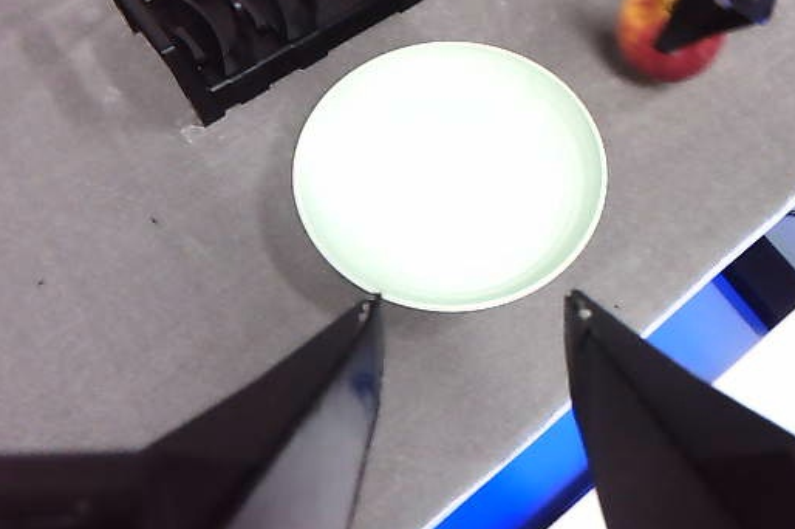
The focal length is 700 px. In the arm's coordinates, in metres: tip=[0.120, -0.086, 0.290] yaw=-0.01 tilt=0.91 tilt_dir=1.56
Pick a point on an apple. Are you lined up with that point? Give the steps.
Apple: pixel (644, 27)
Spot straight below the gripper: (475, 524)
Gap right in the image ≈ 0.116 m
Gap up in the image ≈ 0.303 m
Image right, in the arm's axes = (cos(yaw), sin(yaw)) = (cos(-0.01), sin(-0.01)) = (1.000, -0.010)
Image up, in the arm's axes = (-sin(yaw), cos(yaw)) = (0.010, 1.000)
Move = gap right × image right + gap up × image up = 0.116 × (1.000, -0.010) + 0.303 × (0.010, 1.000) = (0.119, 0.302) m
Target = tip + move = (0.120, -0.086) + (0.119, 0.302) = (0.239, 0.216) m
Distance to move = √(0.119² + 0.302²) = 0.325 m
Lined up (within 0.02 m)? 0.325 ≥ 0.02, so no
